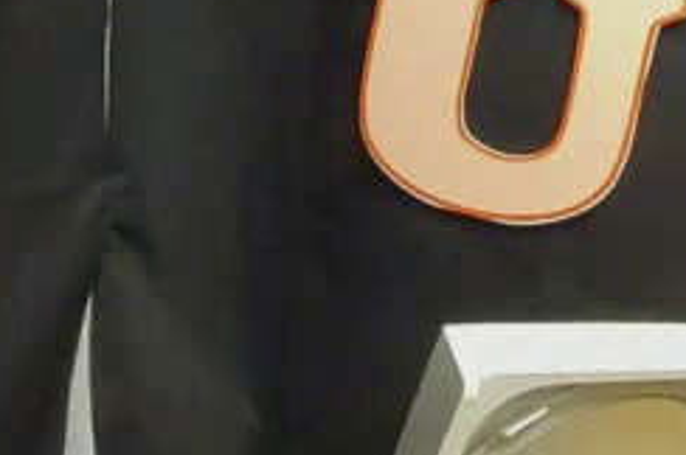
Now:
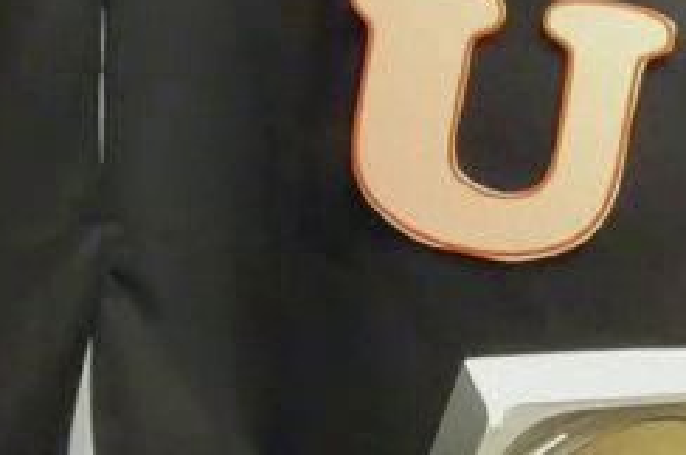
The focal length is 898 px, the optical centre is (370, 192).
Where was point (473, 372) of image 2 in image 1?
[452, 340]
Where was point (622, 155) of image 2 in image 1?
[634, 121]
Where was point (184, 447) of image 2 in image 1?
[183, 404]
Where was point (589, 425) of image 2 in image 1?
[571, 399]
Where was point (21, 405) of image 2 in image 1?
[17, 359]
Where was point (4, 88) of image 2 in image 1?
[5, 41]
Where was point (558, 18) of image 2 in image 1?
out of view
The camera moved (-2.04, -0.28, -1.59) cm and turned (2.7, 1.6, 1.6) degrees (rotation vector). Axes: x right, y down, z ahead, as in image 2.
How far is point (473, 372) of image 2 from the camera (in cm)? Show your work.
Same point in image 1: (452, 340)
Lens distortion: too large to triangulate
Depth ≈ 40.2 cm
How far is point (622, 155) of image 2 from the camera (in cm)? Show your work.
Same point in image 1: (634, 121)
Lens distortion: too large to triangulate
Depth ≈ 87.9 cm
